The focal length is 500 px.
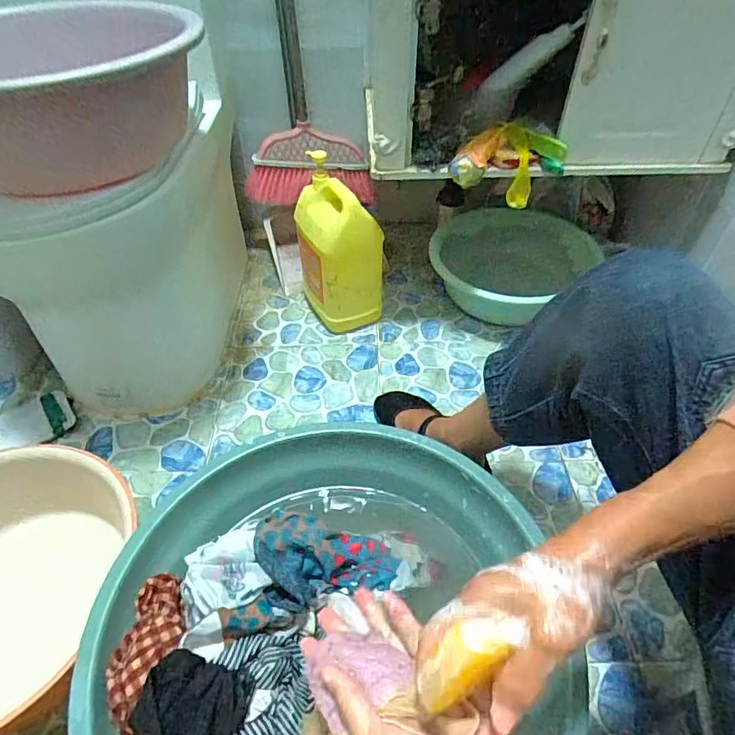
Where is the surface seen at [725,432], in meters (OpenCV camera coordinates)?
(0.246, 0.044, 0.341)

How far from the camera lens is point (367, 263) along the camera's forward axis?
101.4cm

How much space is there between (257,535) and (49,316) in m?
0.556

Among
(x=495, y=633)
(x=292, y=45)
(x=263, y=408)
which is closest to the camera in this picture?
(x=495, y=633)

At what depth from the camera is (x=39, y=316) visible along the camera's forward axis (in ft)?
2.708

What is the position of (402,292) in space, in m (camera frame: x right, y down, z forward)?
(0.085, -0.179, 1.189)

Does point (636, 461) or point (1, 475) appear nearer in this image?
point (636, 461)

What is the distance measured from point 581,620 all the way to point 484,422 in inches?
16.73

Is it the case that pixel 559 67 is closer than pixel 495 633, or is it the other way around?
pixel 495 633

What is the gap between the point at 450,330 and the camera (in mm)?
1082

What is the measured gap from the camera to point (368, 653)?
360 mm

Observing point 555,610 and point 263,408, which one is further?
point 263,408

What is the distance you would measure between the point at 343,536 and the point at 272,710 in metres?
0.222

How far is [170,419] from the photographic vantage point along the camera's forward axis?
942 millimetres

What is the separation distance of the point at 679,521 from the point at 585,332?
184 mm

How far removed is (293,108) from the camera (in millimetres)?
1333

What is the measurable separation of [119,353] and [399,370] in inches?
21.25

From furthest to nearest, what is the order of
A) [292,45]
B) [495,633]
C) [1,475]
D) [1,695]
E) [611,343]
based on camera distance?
1. [292,45]
2. [1,475]
3. [1,695]
4. [611,343]
5. [495,633]

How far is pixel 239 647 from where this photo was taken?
0.511 m

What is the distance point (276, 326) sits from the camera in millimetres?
1130

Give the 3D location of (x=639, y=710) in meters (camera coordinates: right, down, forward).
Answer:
(0.323, 0.408, 0.589)

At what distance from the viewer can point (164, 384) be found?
102.3cm

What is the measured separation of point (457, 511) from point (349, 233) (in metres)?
0.569
